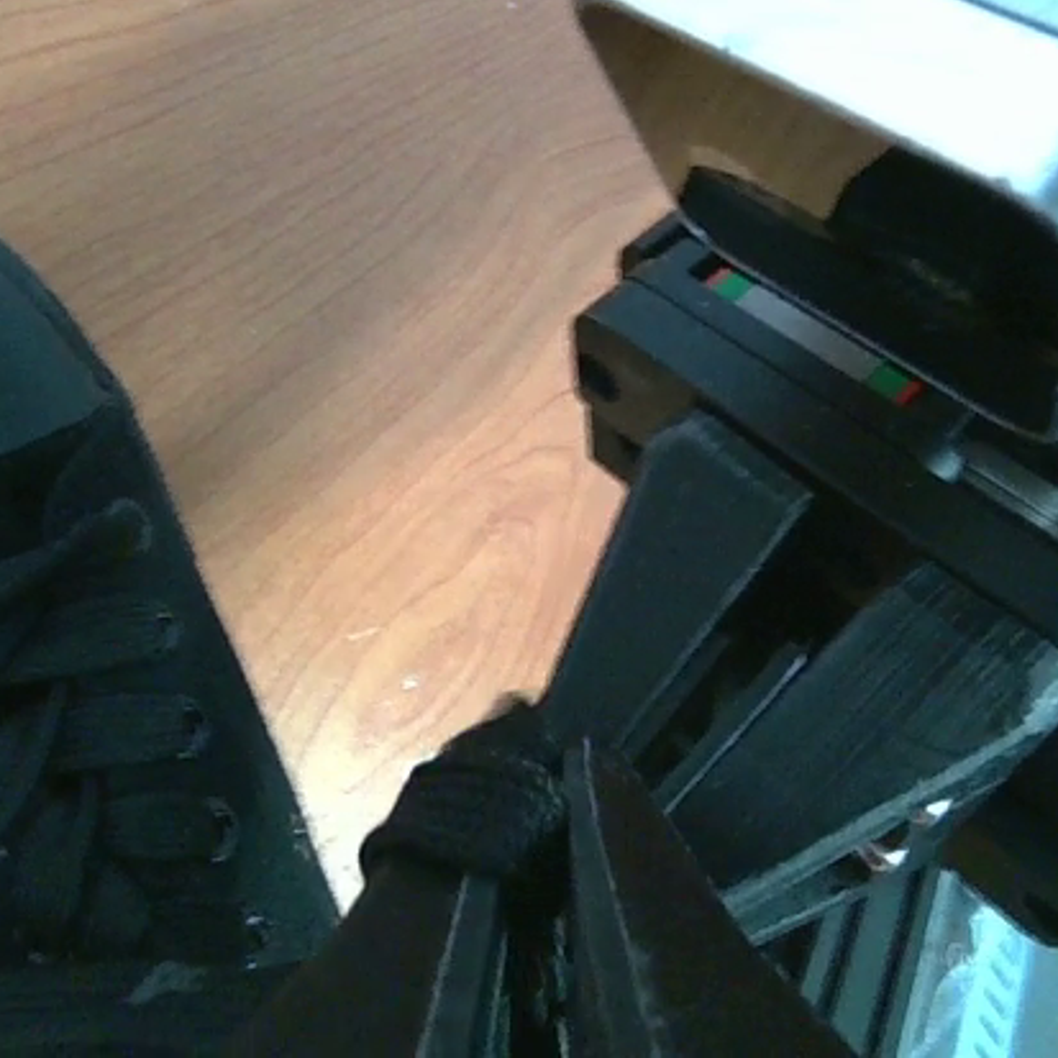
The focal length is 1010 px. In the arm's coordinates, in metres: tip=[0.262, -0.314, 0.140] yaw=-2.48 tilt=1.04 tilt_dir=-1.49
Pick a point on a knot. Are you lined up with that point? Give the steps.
Knot: at (482, 808)
Spot straight below the gripper: (200, 817)
Gap right in the picture ≈ -0.016 m (as if seen from straight overhead; perspective puts the point's pixel right of the landing spot)
Gap up in the picture ≈ -0.001 m
Picture right, in the arm's axes = (cos(yaw), sin(yaw)) = (cos(-2.48), sin(-2.48)) = (-0.789, -0.614)
Picture up, in the arm's axes = (-sin(yaw), cos(yaw)) = (0.614, -0.789)
Move = gap right × picture right + gap up × picture up = -0.016 × (-0.789, -0.614) + (-0.001) × (0.614, -0.789) = (0.012, 0.011) m
Goal = tip + move = (0.262, -0.314) + (0.012, 0.011) = (0.274, -0.303) m
Distance to move = √(0.012² + 0.011²) = 0.016 m
Lined up (within 0.02 m)? 0.016 < 0.02, so yes
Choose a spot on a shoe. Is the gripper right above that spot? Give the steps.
Shoe: at (16, 828)
Spot straight below the gripper: (200, 817)
Gap right in the picture ≈ -0.021 m
Gap up in the picture ≈ -0.003 m
Picture right, in the arm's axes = (cos(yaw), sin(yaw)) = (cos(-2.48), sin(-2.48)) = (-0.789, -0.614)
Picture up, in the arm's axes = (-sin(yaw), cos(yaw)) = (0.614, -0.789)
Move = gap right × picture right + gap up × picture up = -0.021 × (-0.789, -0.614) + (-0.003) × (0.614, -0.789) = (0.015, 0.015) m
Goal = tip + move = (0.262, -0.314) + (0.015, 0.015) = (0.277, -0.299) m
Distance to move = √(0.015² + 0.015²) = 0.021 m
Lined up (within 0.02 m)? 0.021 ≥ 0.02, so no
